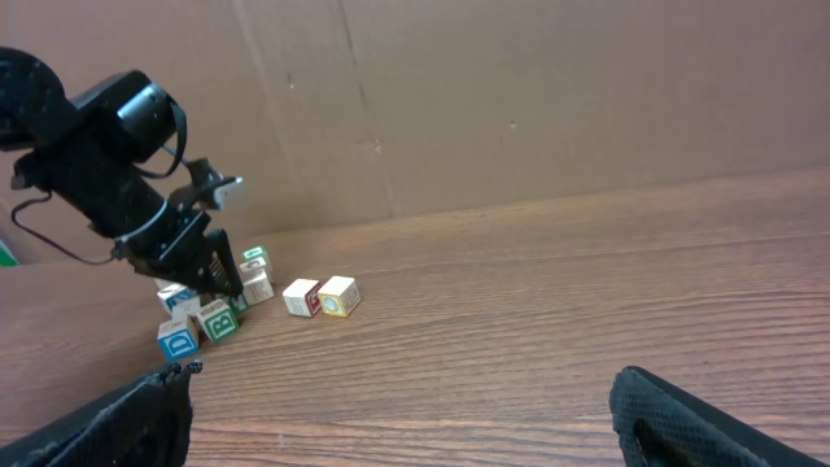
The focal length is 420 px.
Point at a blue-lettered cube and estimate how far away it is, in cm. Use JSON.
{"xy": [177, 331], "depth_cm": 42.9}
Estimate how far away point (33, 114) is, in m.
0.305
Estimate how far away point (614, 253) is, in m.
0.446
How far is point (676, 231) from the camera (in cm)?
46.1
